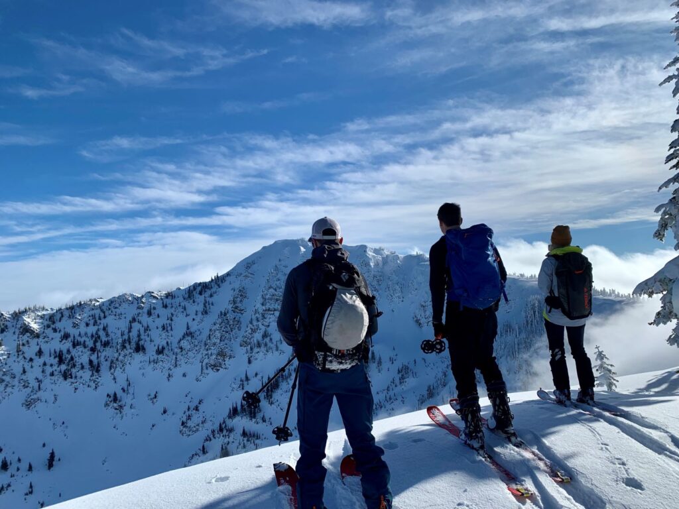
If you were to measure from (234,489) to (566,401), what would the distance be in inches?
211

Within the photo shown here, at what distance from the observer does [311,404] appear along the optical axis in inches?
159

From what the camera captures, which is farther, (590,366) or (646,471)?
(590,366)

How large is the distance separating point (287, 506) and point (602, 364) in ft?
60.3

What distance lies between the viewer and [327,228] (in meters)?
4.49

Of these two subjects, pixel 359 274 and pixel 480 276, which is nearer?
pixel 359 274

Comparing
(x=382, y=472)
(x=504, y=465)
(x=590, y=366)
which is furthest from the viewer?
(x=590, y=366)

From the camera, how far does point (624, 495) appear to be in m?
4.04

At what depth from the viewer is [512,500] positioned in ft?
13.4

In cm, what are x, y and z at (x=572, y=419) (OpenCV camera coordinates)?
(334, 237, 601)

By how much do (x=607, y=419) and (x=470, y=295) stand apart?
2.91m

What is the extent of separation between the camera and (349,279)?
13.5 ft

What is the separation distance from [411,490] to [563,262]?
14.1 ft

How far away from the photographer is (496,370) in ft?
18.1

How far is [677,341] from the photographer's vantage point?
1285cm

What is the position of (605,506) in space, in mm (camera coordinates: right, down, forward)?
(2482, 2358, 3918)

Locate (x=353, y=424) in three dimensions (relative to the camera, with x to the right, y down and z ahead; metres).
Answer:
(0.13, 1.67, 4.11)

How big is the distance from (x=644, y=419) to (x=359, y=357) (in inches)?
177

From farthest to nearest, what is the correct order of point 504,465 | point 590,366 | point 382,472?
point 590,366 → point 504,465 → point 382,472

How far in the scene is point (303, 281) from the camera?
4.13 m

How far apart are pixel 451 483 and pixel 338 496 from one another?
121 cm

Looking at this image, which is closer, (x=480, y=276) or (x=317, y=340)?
(x=317, y=340)

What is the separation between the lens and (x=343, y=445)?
593 centimetres
